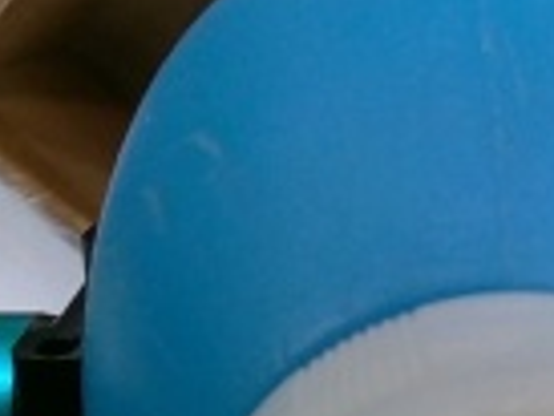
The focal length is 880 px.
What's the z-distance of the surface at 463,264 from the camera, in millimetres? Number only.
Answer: 80
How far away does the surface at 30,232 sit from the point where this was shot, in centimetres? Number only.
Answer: 41.6
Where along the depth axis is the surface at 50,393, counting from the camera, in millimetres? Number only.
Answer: 101
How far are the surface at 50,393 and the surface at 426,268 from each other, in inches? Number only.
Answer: 1.9
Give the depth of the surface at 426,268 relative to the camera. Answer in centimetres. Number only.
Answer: 8.0
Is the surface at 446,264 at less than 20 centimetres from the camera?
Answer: yep
